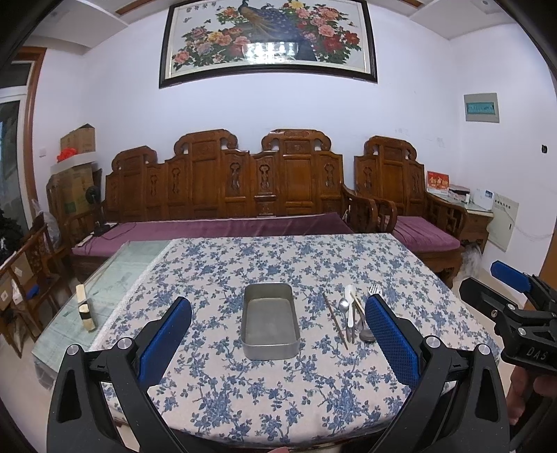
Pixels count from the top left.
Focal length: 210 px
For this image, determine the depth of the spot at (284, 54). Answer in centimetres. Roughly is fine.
That's 122cm.

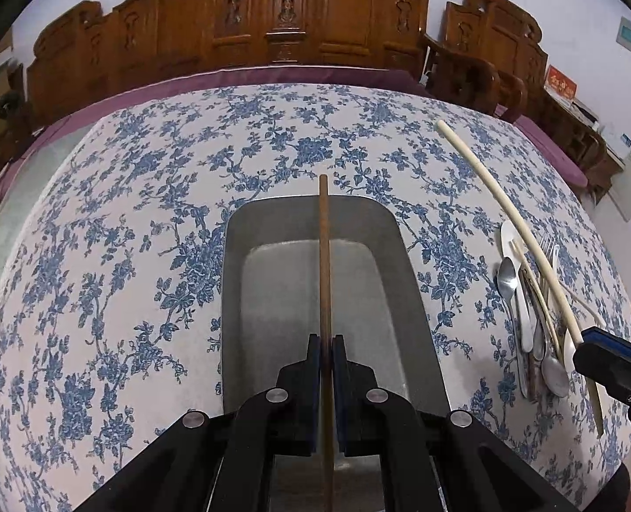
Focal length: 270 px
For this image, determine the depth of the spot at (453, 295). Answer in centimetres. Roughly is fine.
That's 22cm.

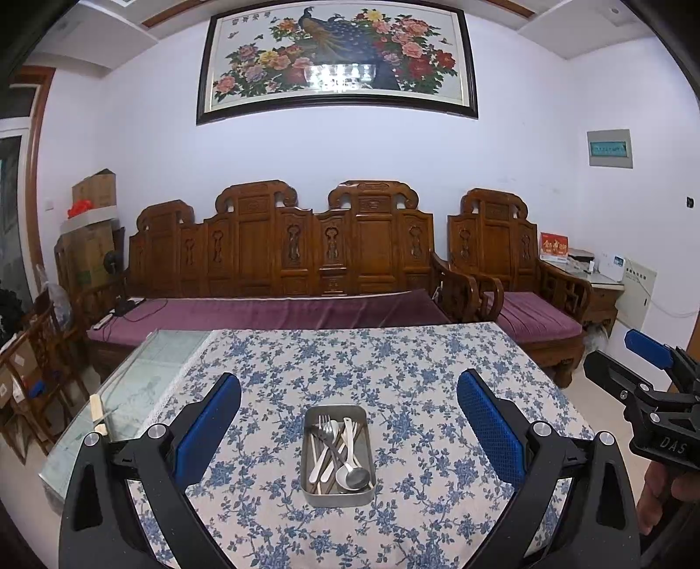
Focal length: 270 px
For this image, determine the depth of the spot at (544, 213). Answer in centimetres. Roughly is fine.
That's 148cm.

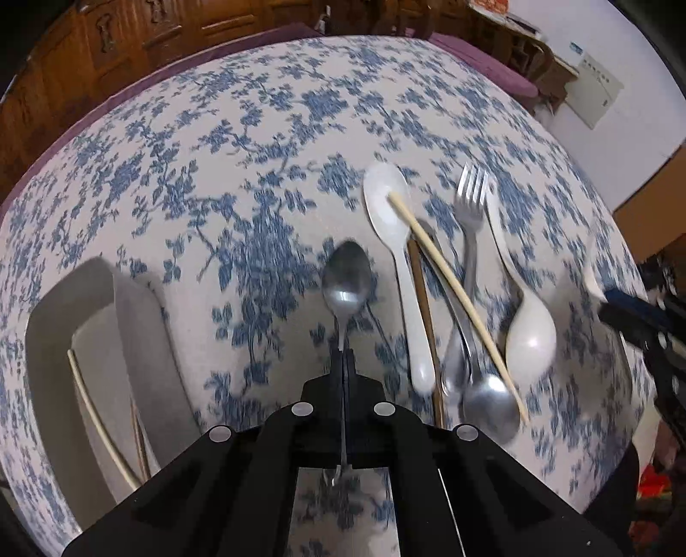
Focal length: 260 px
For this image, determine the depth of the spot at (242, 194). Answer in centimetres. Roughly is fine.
That's 18cm.

